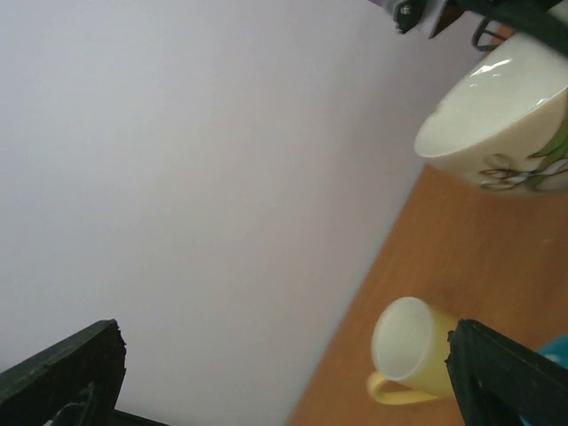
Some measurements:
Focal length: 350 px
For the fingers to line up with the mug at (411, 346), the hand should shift 13.4cm right.
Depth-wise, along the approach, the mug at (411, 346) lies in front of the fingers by 20.3cm.
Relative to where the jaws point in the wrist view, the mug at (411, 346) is 20.9cm down.
